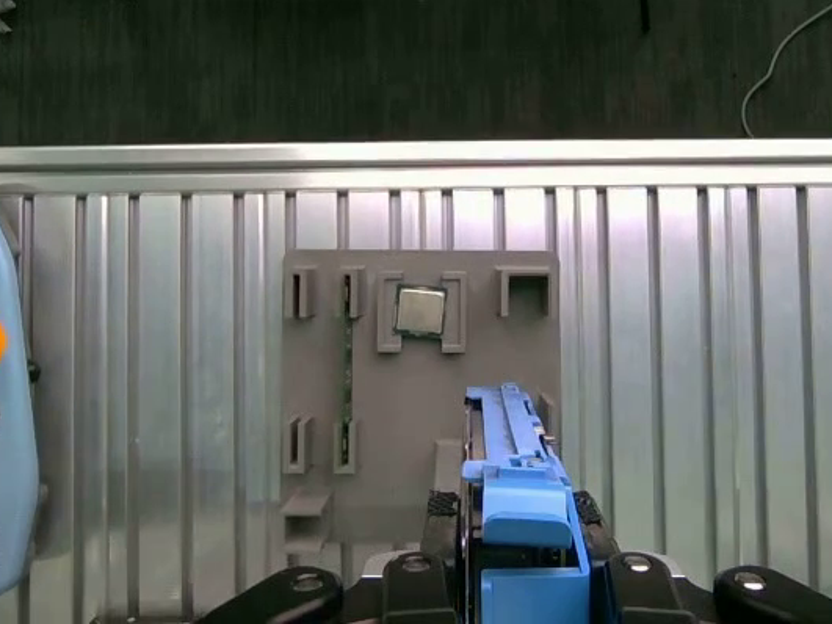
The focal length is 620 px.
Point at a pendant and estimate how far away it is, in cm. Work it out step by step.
Location: (0, 405)
Opposite edges: (7, 243), (7, 590)
Span in pixels = 590 - 243 = 347 px
Real span ≈ 23.5 cm
Distance from the camera = focal length * real span / span in pixels = 620 * 23.5 / 347 = 42.0 cm
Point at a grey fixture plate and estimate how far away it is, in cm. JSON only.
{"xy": [419, 389], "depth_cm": 45.8}
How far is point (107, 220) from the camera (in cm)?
46.4
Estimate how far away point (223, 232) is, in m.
0.467
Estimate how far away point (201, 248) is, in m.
0.466
